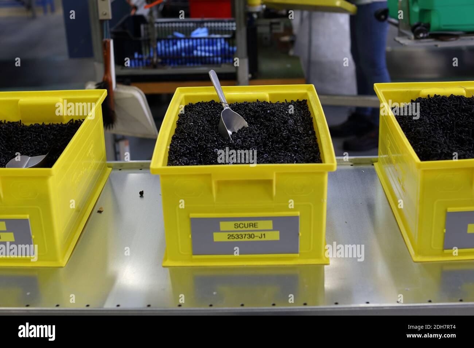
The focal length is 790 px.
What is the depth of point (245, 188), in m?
0.954
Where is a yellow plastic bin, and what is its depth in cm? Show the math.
Position in the image: (244, 195)
Edges: (163, 211), (335, 168)
Span in pixels = sqrt((335 - 163)^2 + (211 - 168)^2) = 177 px
Actual span ≈ 21.6 cm
Depth = focal length * actual span / span in pixels = 790 * 21.6 / 177 = 96.4 cm
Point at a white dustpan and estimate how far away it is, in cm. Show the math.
Position in the image: (131, 112)
Edges: (93, 81), (151, 138)
Span in pixels = sqrt((151 - 93)^2 + (138 - 81)^2) = 81 px
Actual span ≈ 16.7 cm
Depth = focal length * actual span / span in pixels = 790 * 16.7 / 81 = 162.9 cm
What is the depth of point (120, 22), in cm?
195.4
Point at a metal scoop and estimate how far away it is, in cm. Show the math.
Position in the image: (227, 113)
Edges: (212, 70), (231, 139)
Span in pixels = sqrt((231 - 212)^2 + (139 - 70)^2) = 72 px
Actual span ≈ 9.7 cm
Depth = focal length * actual span / span in pixels = 790 * 9.7 / 72 = 106.4 cm
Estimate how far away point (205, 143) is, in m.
1.017
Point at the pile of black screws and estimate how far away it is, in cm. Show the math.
Position in the image: (260, 134)
Edges: (173, 135), (314, 131)
Span in pixels = sqrt((314 - 173)^2 + (135 - 131)^2) = 141 px
Actual span ≈ 18.4 cm
Depth = focal length * actual span / span in pixels = 790 * 18.4 / 141 = 103.1 cm
